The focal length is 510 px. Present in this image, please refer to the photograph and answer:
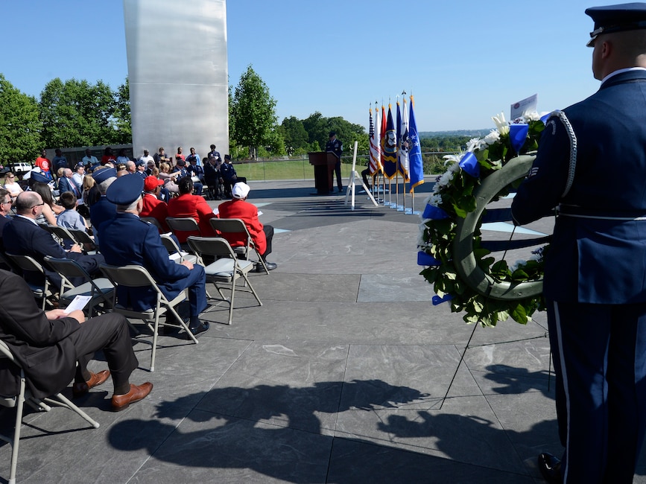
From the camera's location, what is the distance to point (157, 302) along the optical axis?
4.20m

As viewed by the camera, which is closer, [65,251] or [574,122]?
[574,122]

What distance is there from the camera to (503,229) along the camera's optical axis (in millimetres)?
9597

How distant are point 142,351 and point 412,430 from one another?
2.55 metres

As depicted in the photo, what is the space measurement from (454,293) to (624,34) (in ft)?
4.77

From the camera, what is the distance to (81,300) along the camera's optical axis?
349 cm

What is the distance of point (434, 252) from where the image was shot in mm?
2892

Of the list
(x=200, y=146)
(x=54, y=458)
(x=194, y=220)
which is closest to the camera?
(x=54, y=458)

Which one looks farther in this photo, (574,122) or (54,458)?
(54,458)

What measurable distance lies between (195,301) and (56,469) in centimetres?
212

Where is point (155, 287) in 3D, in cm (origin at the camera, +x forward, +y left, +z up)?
(413, 136, -37)

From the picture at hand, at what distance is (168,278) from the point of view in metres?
4.37

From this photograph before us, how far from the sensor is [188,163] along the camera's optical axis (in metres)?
18.6

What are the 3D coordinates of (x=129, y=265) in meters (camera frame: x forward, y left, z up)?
(4.13, 1.58, -0.19)

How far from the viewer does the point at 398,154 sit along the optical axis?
1249 cm

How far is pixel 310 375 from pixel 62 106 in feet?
236

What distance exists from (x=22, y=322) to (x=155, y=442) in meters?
1.04

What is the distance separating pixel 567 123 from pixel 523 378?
7.30 feet

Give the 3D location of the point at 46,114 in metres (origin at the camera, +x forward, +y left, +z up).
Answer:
(67.75, 37.09, 17.14)

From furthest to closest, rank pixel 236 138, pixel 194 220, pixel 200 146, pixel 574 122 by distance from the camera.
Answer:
pixel 236 138 → pixel 200 146 → pixel 194 220 → pixel 574 122

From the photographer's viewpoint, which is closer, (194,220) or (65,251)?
(65,251)

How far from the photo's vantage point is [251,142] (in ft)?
188

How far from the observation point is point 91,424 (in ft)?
10.8
